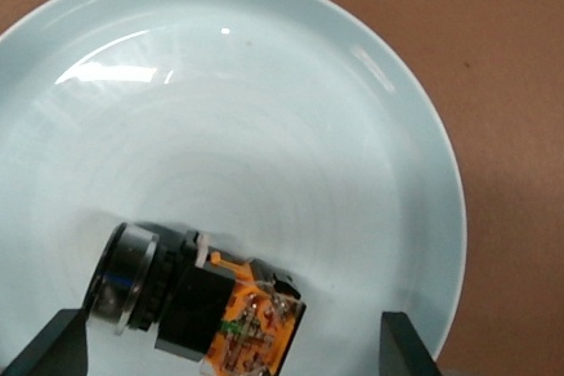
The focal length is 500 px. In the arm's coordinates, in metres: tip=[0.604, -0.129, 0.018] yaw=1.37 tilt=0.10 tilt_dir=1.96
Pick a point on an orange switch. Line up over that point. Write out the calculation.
Orange switch: pixel (202, 309)
Spot straight below the gripper: (232, 338)
Gap right in the picture ≈ -0.009 m
Gap up in the picture ≈ 0.013 m
Picture right, in the arm's axes = (cos(yaw), sin(yaw)) = (cos(1.37), sin(1.37)) = (0.199, 0.980)
Picture up, in the arm's axes = (-sin(yaw), cos(yaw)) = (-0.980, 0.199)
Move = gap right * picture right + gap up * picture up = -0.009 * (0.199, 0.980) + 0.013 * (-0.980, 0.199) = (-0.015, -0.006) m
Target = tip + move = (0.604, -0.129) + (-0.015, -0.006) = (0.589, -0.135) m
Length of the move = sqrt((-0.015)^2 + (-0.006)^2) = 0.016 m
Lined up already (within 0.02 m)? 0.016 < 0.02, so yes
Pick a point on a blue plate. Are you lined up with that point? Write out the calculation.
Blue plate: pixel (210, 120)
Spot straight below the gripper: (232, 338)
Gap right in the picture ≈ -0.006 m
Gap up in the picture ≈ 0.072 m
Picture right, in the arm's axes = (cos(yaw), sin(yaw)) = (cos(1.37), sin(1.37)) = (0.199, 0.980)
Picture up, in the arm's axes = (-sin(yaw), cos(yaw)) = (-0.980, 0.199)
Move = gap right * picture right + gap up * picture up = -0.006 * (0.199, 0.980) + 0.072 * (-0.980, 0.199) = (-0.072, 0.008) m
Target = tip + move = (0.604, -0.129) + (-0.072, 0.008) = (0.532, -0.121) m
Length of the move = sqrt((-0.072)^2 + 0.008^2) = 0.072 m
Lined up (within 0.02 m)? 0.072 >= 0.02, so no
